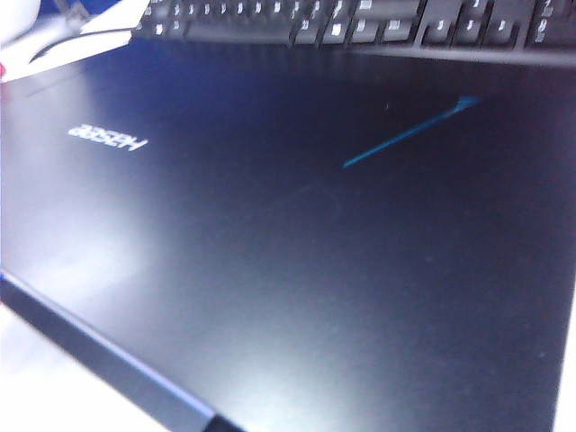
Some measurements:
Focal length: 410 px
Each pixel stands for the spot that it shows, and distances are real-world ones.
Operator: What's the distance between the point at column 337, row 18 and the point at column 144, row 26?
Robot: The point at column 337, row 18 and the point at column 144, row 26 are 20.9 cm apart.
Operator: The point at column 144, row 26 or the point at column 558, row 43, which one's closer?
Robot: For the point at column 558, row 43 versus the point at column 144, row 26, closer to the camera is the point at column 558, row 43.
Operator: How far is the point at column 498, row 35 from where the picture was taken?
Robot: From the lens, the point at column 498, row 35 is about 25.9 cm away.
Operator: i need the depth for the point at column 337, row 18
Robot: By my estimate, the point at column 337, row 18 is 31.2 cm from the camera.
